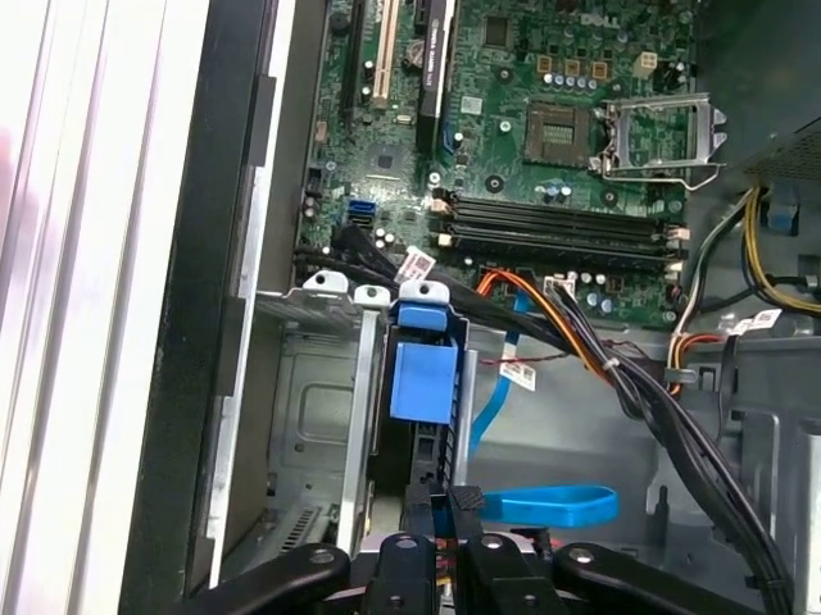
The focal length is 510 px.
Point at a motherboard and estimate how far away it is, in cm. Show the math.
Position in the image: (463, 135)
Edges: (314, 141), (659, 163)
Apparent span = √((659 - 314)² + (163 - 141)²) = 346 px
Actual span ≈ 21.8 cm
Depth = focal length × actual span / apparent span = 510 × 21.8 / 346 = 32.1 cm
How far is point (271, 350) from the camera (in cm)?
30.1
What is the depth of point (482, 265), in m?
0.316
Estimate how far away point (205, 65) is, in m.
0.166
